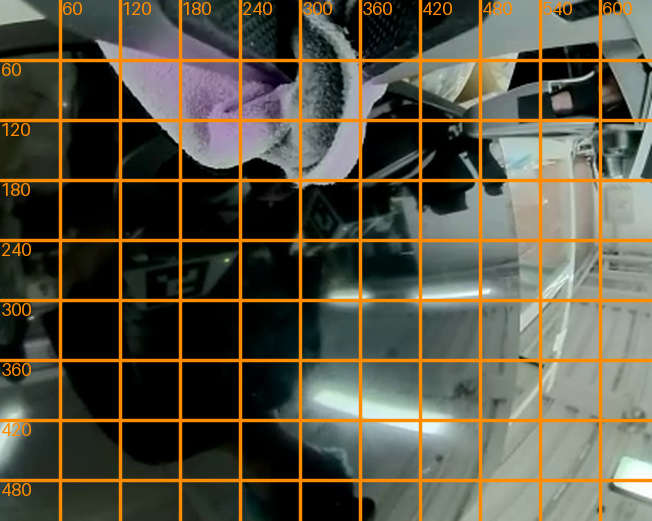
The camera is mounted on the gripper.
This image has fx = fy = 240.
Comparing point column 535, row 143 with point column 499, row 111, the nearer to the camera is point column 499, row 111.
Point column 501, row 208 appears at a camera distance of 29.8 cm.
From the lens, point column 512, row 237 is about 31.7 cm away.
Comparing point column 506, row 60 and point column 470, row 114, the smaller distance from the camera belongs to point column 470, row 114.
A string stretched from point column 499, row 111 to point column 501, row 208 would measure 20.9 cm.
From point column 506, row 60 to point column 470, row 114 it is 86.4 cm.
